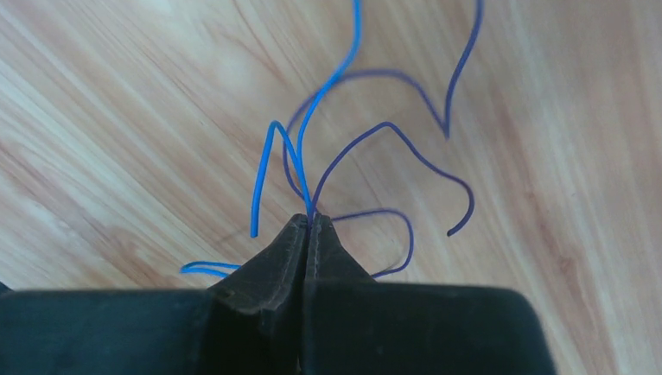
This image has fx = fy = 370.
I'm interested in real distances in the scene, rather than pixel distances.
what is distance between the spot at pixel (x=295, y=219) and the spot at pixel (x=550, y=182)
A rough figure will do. 5 inches
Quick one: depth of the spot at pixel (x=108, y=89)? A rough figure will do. 6 inches
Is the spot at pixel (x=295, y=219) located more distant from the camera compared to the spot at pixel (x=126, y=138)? No
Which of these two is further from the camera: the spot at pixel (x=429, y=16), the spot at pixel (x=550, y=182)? The spot at pixel (x=550, y=182)
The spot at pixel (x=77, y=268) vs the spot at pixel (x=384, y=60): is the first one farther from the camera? Yes
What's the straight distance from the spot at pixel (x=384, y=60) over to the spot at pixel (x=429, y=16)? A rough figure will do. 1 inch
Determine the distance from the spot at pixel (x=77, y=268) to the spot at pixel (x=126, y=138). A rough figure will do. 3 inches
